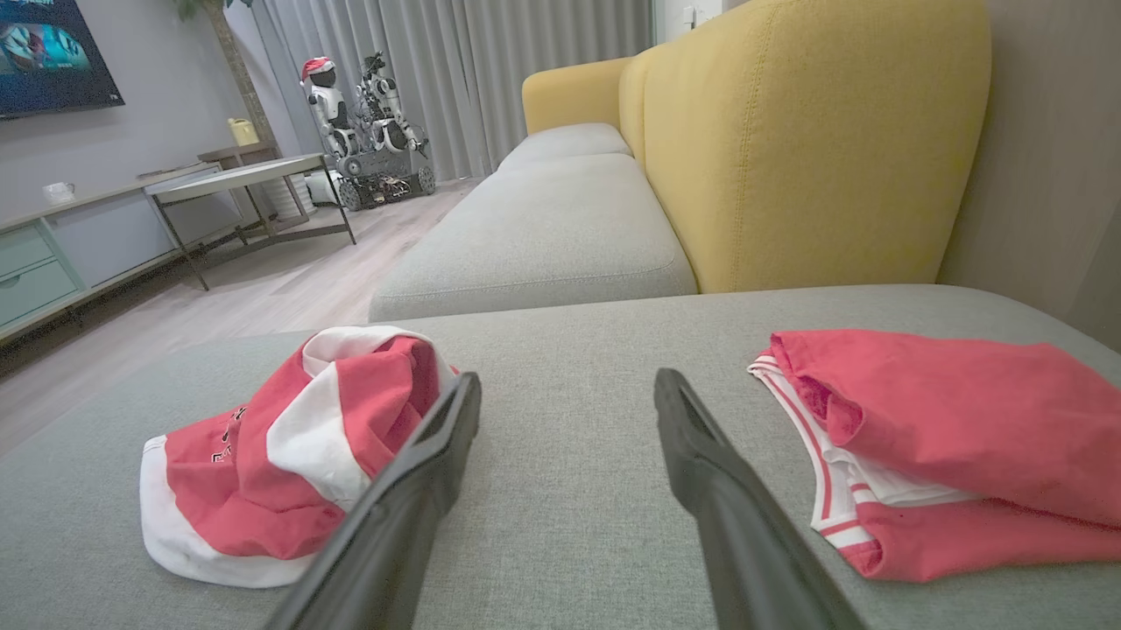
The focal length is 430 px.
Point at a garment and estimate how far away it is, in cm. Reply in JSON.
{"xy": [255, 478], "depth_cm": 20.2}
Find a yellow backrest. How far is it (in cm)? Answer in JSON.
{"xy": [815, 99], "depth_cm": 48.0}
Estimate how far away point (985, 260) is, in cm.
52.2
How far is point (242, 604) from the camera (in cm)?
23.9
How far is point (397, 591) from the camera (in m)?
0.062
